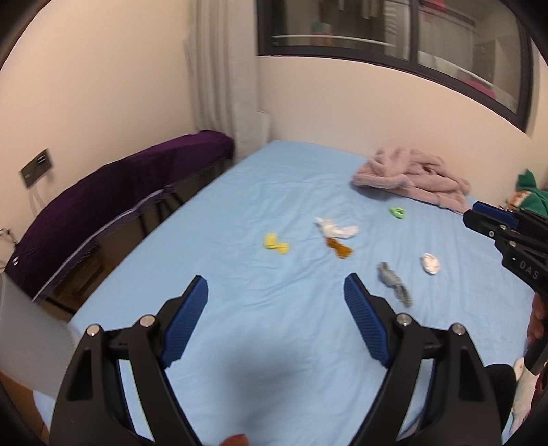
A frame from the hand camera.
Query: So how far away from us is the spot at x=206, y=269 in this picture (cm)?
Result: 50.3 centimetres
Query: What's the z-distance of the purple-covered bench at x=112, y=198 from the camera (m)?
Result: 0.591 metres
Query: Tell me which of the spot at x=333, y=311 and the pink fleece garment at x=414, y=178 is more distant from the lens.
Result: the pink fleece garment at x=414, y=178
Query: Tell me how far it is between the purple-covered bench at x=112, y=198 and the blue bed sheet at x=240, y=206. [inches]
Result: 19.0 inches
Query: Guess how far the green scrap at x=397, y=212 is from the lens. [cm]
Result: 62.4 centimetres
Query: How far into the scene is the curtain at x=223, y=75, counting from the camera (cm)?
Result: 84.8 centimetres
